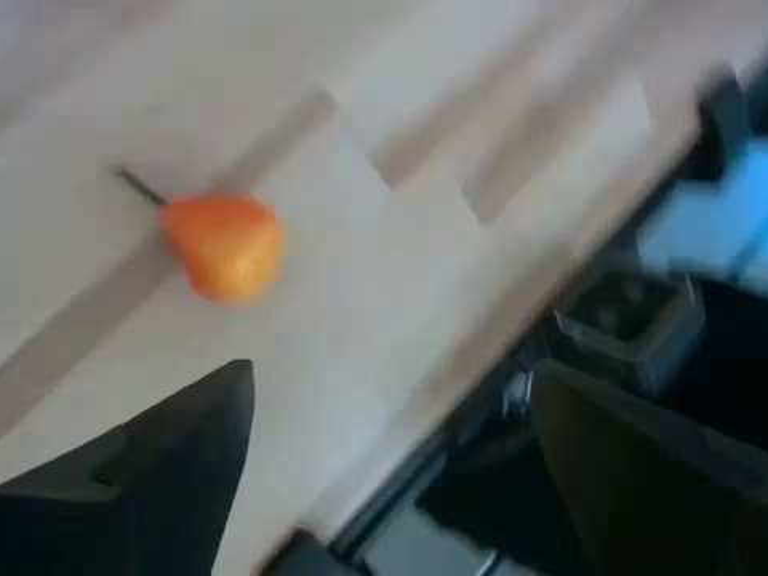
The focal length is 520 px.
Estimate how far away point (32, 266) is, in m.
0.138
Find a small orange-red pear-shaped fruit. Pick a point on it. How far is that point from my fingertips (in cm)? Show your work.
Where the fingertips would meet: at (403, 383), depth ≈ 11.0 cm
Small orange-red pear-shaped fruit: at (226, 232), depth ≈ 14.1 cm
Forward = object depth - fingertip depth = 14.1 - 11.0 = 3.1 cm
Right of the fingertips ≈ -4.5 cm
Down from the fingertips ≈ -3.5 cm
Straight-line distance = √(forward² + right² + down²) = √(3.1² + (-4.5)² + (-3.5)²) = 6.5 cm
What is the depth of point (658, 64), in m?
0.243
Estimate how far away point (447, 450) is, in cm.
23.4
